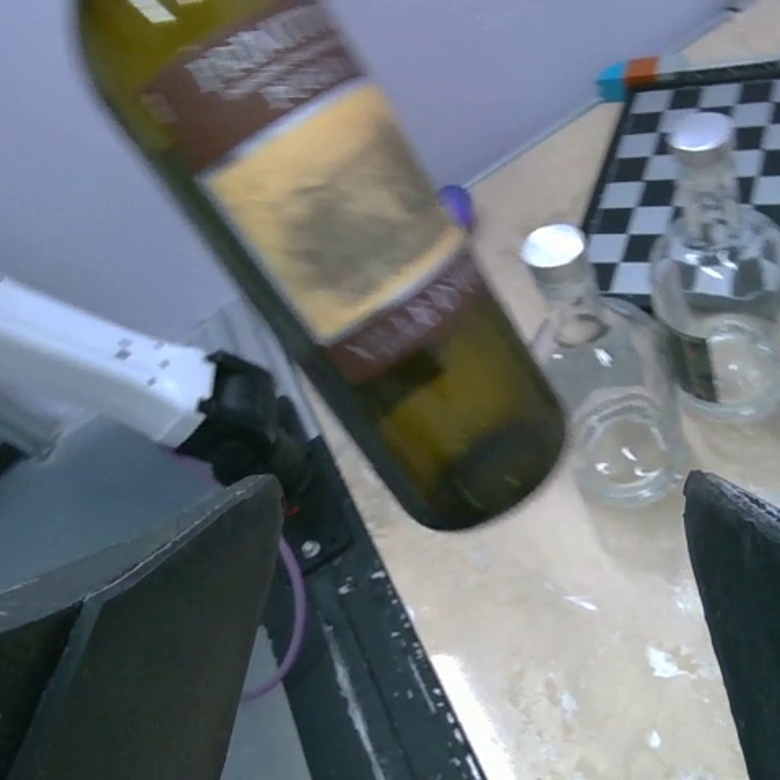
finger-to-wine bottle at column 249, row 106 gap - 12.7 centimeters.
